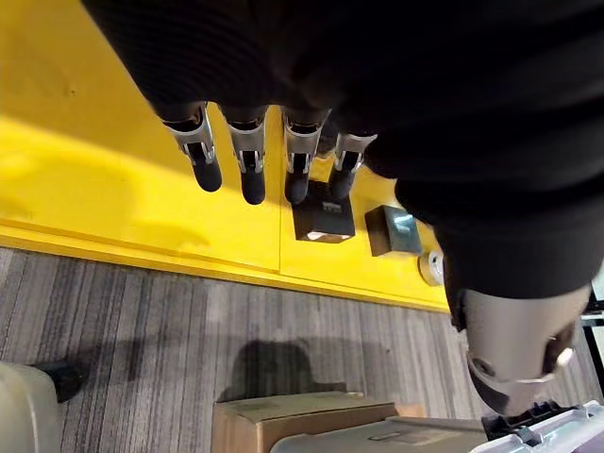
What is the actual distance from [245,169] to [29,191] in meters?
0.34

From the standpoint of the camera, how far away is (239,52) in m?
0.06

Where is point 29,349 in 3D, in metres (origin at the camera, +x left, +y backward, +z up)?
(0.415, -0.429, -0.170)

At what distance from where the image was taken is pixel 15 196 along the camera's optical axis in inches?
12.58

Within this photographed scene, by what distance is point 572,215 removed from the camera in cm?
4.4

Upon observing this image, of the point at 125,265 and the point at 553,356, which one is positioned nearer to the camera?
the point at 553,356

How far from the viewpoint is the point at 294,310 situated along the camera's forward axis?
703 mm

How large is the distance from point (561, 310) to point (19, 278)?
2.078 ft

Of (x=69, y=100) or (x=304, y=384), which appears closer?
(x=69, y=100)

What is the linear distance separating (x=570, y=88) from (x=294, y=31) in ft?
0.14

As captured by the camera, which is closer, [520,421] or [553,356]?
[553,356]

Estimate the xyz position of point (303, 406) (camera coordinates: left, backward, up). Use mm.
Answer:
(8, -538, -318)

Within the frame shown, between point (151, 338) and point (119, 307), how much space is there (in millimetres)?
78

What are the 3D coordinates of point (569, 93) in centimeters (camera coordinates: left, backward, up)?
(-3.7, -4.0, 2.0)

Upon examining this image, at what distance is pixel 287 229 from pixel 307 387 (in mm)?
392

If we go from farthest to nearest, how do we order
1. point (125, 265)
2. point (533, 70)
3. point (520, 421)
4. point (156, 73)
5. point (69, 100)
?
point (125, 265) > point (69, 100) > point (520, 421) > point (156, 73) > point (533, 70)

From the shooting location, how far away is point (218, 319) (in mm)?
596

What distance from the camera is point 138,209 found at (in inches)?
15.14

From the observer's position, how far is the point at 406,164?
6.0cm

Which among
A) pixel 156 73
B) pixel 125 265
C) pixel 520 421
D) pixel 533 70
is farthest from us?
pixel 125 265

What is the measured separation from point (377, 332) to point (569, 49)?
862mm

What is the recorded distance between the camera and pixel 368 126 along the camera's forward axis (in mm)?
61

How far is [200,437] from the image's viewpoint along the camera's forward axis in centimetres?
51.8
